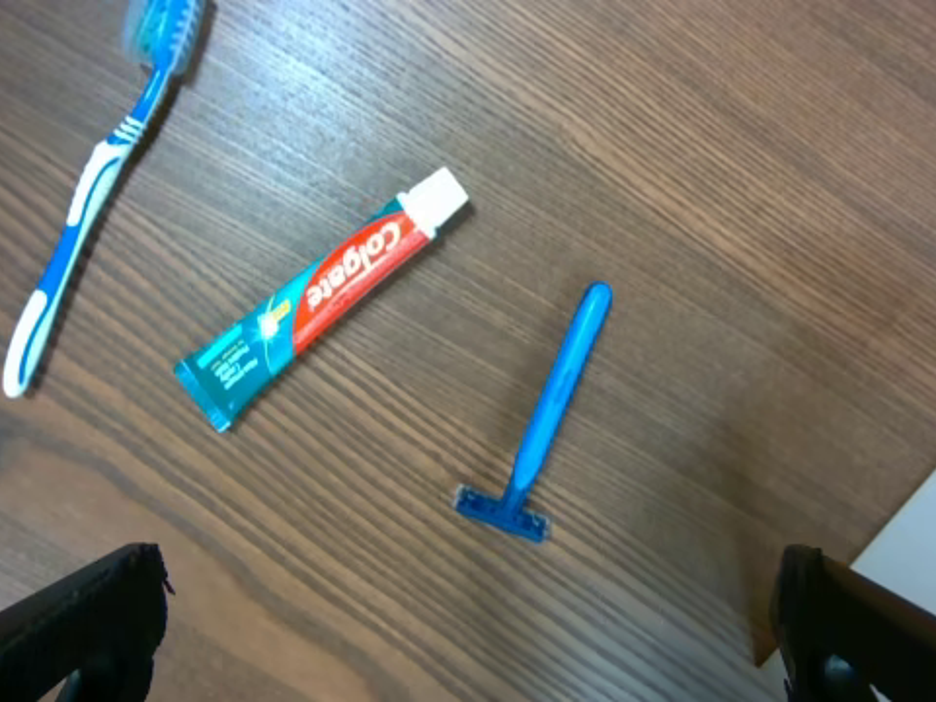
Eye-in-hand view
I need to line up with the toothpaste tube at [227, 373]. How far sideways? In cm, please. 10.2cm left
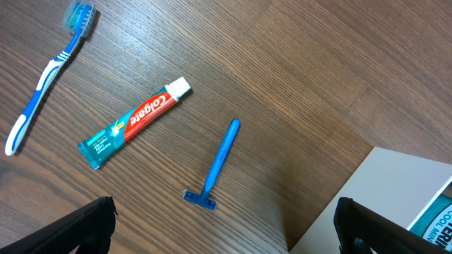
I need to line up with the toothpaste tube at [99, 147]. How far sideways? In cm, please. 14.0cm left
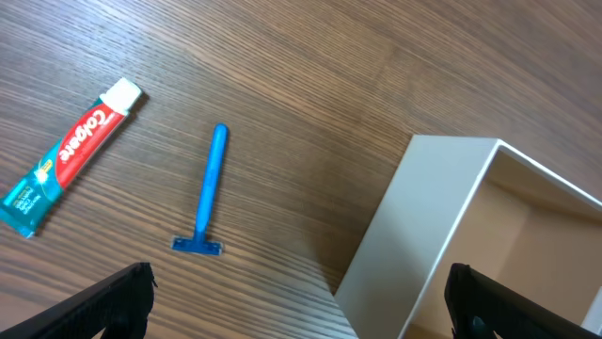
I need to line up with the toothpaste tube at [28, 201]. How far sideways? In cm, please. 20.5cm left
